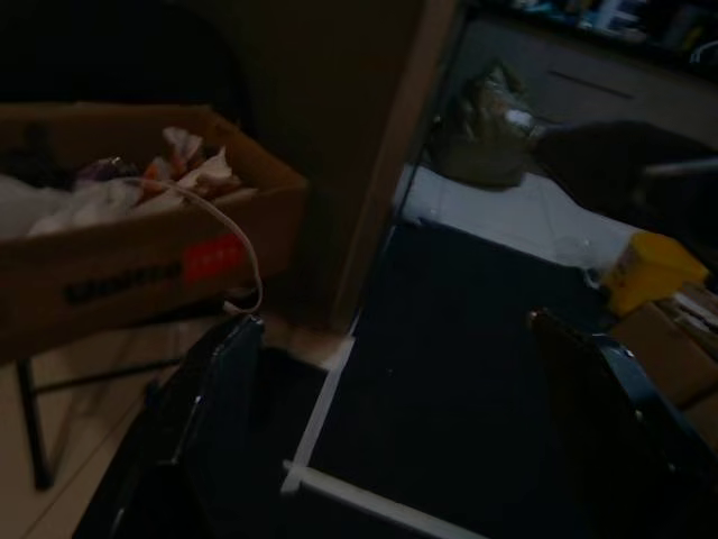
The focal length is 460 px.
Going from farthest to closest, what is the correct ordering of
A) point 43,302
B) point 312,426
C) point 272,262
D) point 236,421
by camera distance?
point 312,426 → point 272,262 → point 43,302 → point 236,421

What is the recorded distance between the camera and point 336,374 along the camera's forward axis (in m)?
1.117

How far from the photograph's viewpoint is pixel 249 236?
68.1 cm

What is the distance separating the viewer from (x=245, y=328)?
0.111m

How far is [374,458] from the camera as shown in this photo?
3.144 ft

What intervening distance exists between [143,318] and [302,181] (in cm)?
30.7

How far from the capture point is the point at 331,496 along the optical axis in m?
0.869

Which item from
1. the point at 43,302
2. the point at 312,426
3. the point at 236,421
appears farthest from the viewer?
the point at 312,426

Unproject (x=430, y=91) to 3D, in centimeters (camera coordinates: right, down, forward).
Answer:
(12.1, -32.7, 85.0)

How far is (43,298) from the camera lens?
51.0 cm

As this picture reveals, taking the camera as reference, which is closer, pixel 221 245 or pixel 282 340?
pixel 221 245

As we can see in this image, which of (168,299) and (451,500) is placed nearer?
(168,299)

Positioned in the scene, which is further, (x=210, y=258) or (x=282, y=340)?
(x=282, y=340)

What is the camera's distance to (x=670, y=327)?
1.132 m

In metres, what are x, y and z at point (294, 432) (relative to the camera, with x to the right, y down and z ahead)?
(-0.149, 0.350, 0.962)

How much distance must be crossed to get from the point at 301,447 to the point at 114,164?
637 millimetres

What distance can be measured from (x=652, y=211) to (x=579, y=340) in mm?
35

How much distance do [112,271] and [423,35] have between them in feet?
2.059

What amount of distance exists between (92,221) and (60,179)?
105 millimetres

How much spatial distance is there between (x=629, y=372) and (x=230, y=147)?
82.3cm

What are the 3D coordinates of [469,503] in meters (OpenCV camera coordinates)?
(0.213, 0.482, 0.927)

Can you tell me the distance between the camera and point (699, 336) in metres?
1.087

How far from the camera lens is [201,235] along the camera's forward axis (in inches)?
23.96
